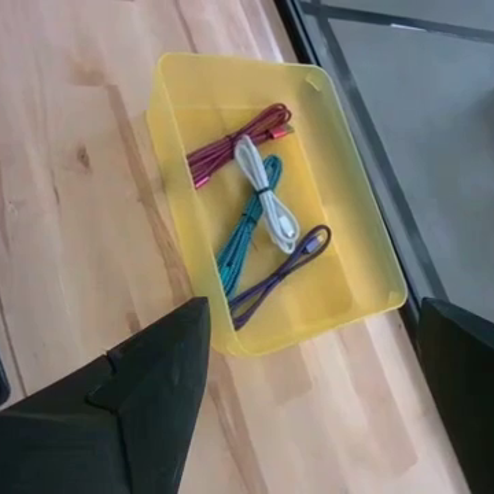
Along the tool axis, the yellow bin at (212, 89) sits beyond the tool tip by 36.0 cm.
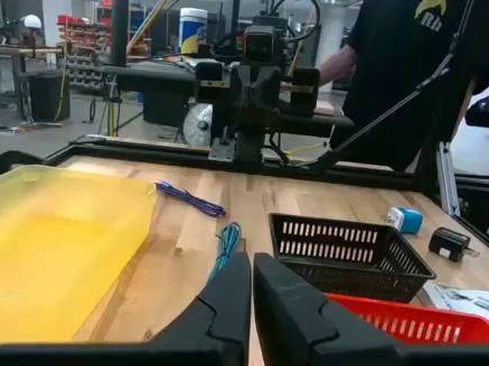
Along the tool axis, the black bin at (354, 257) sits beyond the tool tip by 32.2 cm.
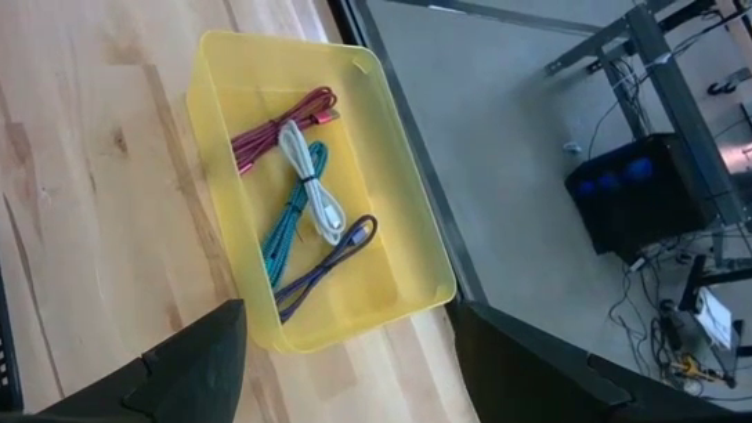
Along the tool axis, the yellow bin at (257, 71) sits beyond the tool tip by 34.3 cm.
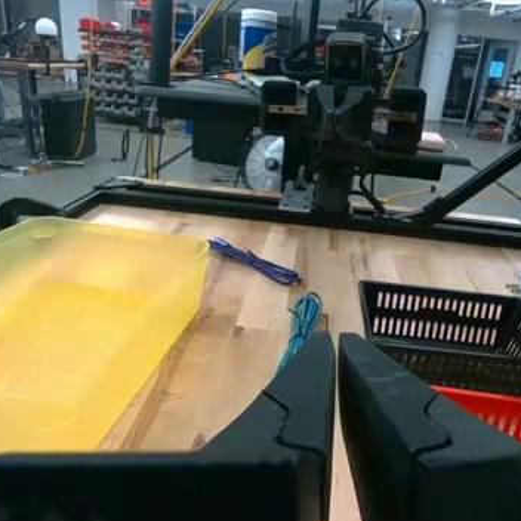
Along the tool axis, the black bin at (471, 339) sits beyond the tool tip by 32.3 cm.
